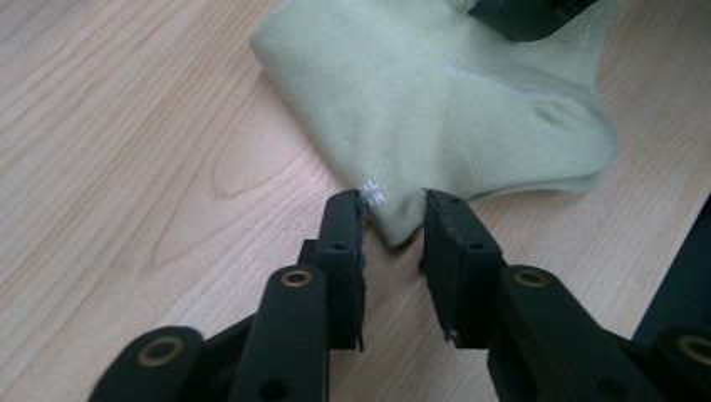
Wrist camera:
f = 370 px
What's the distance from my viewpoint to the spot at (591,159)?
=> About 0.089 metres
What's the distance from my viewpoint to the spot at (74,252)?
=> About 0.109 metres
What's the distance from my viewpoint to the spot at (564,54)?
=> About 0.121 metres
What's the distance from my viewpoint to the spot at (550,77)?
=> About 0.111 metres
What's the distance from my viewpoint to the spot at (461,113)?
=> About 0.093 metres
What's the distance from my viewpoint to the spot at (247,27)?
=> About 0.127 metres
